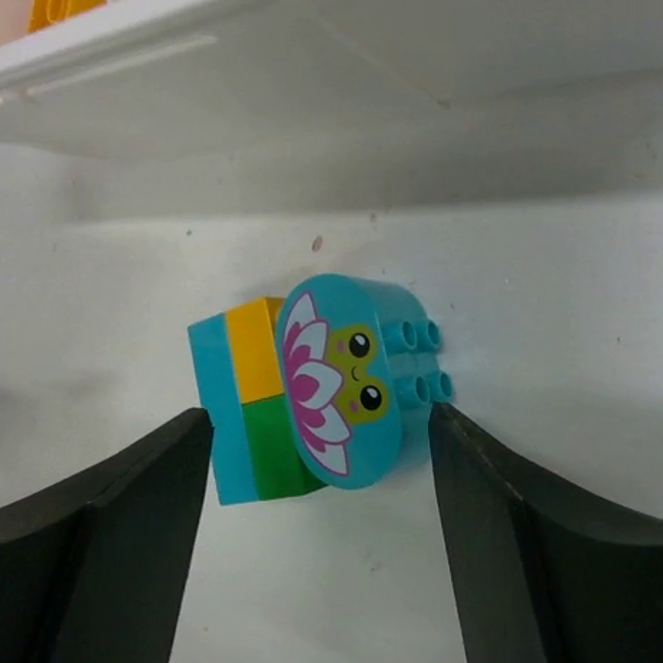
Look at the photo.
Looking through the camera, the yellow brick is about 184 millimetres away.
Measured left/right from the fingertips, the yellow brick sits 24 millimetres to the left.
